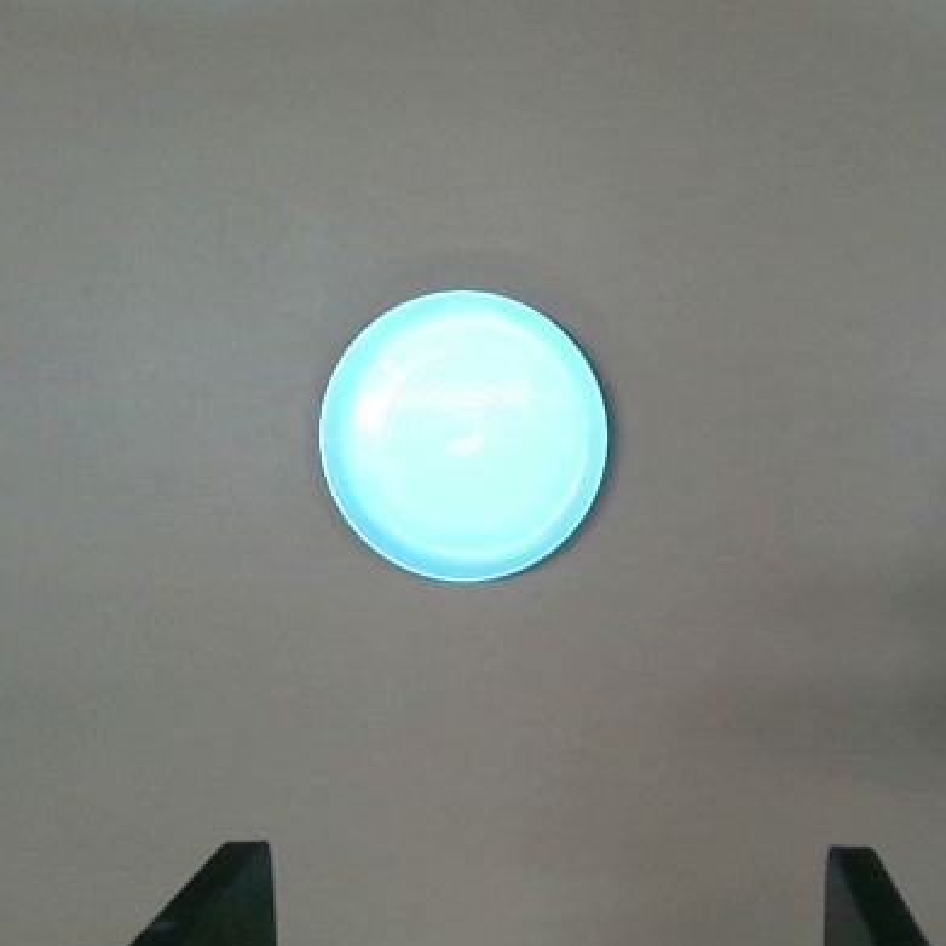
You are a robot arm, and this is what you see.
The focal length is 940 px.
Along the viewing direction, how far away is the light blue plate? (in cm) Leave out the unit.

61.2

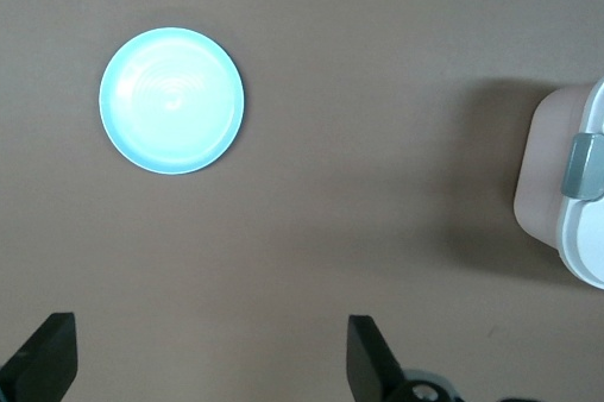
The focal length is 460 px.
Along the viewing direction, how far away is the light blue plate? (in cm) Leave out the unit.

59.8

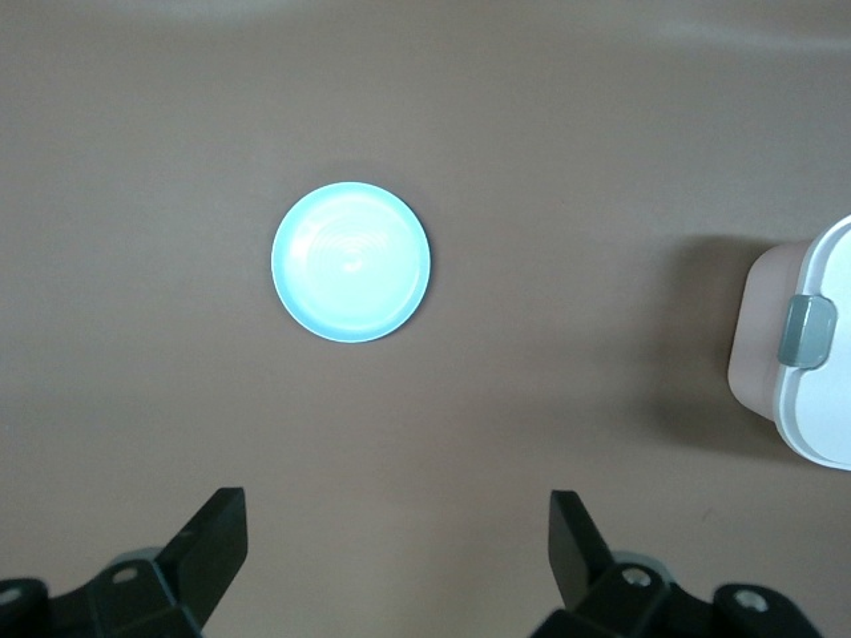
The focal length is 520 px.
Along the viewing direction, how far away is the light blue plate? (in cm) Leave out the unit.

61.0

